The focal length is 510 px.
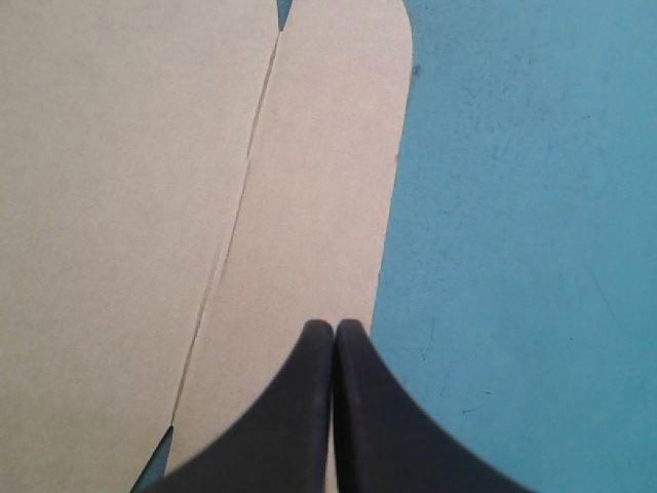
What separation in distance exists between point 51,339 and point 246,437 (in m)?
0.262

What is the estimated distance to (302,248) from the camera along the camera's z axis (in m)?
0.324

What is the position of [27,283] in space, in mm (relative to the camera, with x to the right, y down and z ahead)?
(-174, 36, 297)

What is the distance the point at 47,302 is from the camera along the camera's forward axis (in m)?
0.295

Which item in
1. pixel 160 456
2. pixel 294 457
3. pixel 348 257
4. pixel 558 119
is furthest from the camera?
pixel 558 119

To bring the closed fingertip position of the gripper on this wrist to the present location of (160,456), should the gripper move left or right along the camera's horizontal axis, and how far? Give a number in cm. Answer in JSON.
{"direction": "left", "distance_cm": 9.1}

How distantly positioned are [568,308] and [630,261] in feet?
0.197

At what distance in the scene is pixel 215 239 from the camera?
31.9cm

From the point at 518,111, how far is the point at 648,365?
19.1 centimetres

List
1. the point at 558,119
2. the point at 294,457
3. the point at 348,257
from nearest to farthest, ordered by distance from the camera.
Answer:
the point at 294,457 → the point at 348,257 → the point at 558,119

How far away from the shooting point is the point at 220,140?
34.3 cm

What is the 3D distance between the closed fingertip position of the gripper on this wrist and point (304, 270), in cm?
19.7

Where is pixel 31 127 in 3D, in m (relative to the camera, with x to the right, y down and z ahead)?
(-0.190, -0.061, 0.329)

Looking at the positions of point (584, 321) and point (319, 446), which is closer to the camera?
point (319, 446)

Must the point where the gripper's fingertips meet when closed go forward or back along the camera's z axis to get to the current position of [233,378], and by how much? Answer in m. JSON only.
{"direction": "forward", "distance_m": 0.170}

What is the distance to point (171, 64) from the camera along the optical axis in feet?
1.174

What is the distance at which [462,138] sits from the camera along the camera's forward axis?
1.192ft

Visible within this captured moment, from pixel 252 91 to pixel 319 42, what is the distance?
6.6 cm

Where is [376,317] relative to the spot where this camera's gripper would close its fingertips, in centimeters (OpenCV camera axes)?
(2.9, 2.7, 19.3)

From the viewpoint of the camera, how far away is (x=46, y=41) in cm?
35.1

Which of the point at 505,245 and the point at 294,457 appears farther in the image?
the point at 505,245

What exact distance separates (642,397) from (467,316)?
11.9 centimetres

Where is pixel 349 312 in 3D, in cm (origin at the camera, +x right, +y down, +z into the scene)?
(1.4, 5.6, 31.4)

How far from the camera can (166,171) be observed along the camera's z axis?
33.0 centimetres

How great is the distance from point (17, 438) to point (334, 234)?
208 mm

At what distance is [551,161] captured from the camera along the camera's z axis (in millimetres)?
365

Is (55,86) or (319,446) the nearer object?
(319,446)
